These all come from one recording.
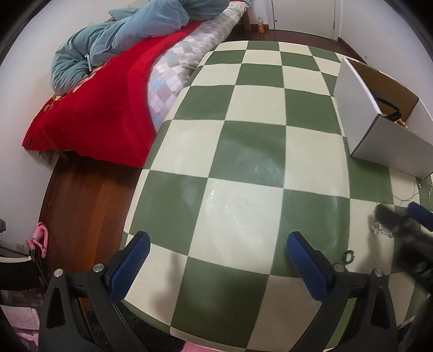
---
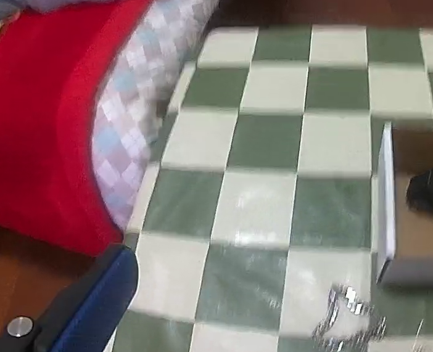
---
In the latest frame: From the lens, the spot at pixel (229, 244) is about 35.7 cm away.
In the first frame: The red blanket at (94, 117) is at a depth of 35.4 cm.
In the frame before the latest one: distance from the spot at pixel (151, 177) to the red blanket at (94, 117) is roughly 37.6 cm
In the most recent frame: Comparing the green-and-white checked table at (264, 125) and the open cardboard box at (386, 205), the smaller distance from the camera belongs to the open cardboard box.
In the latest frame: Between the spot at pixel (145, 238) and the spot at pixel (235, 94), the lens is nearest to the spot at pixel (145, 238).
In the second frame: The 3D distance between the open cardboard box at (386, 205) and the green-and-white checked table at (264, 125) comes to 18.9 cm.
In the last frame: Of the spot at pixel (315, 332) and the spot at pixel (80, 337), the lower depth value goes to the spot at pixel (80, 337).
